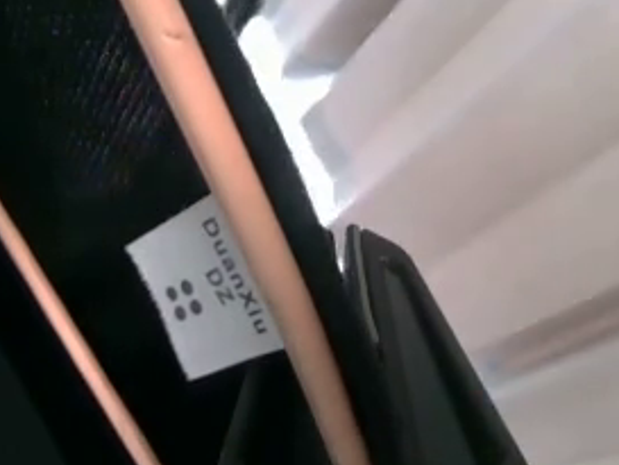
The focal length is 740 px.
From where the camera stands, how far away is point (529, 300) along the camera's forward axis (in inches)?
41.83

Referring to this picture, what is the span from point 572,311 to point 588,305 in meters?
0.028

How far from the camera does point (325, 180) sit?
1.389 meters

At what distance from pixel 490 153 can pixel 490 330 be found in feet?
0.886

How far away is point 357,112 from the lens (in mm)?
1296

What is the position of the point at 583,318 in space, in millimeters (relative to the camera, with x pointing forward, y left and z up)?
(1004, -369, -117)

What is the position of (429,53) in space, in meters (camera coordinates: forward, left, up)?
(1.146, -0.182, 0.272)

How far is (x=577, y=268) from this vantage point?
99.2 centimetres

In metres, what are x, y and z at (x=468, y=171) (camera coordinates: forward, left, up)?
(1.101, -0.232, 0.089)

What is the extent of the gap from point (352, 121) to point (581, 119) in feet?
1.492

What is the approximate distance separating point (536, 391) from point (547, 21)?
51.6 centimetres

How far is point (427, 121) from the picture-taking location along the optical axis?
3.781 ft

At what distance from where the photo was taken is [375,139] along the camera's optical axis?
1.270m

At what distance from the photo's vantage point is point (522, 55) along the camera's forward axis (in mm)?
1002

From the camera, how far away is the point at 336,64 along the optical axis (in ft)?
4.398

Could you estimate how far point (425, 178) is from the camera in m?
1.158
